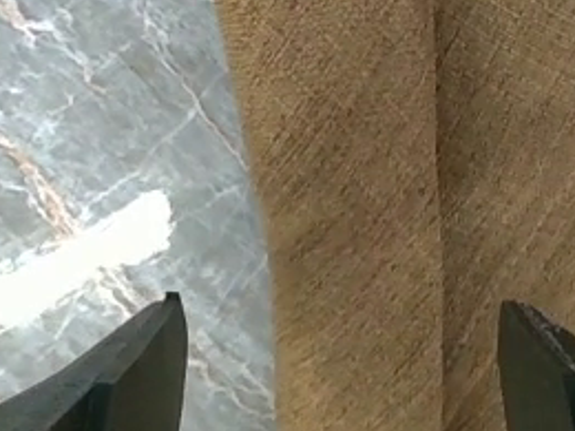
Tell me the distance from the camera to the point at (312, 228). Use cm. 16.4 cm
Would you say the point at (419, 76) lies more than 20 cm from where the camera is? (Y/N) N
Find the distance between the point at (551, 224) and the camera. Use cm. 18.7 cm
